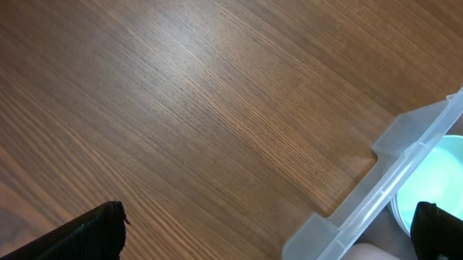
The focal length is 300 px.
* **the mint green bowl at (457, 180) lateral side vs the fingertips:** right
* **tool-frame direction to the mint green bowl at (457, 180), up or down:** down
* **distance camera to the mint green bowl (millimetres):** 343
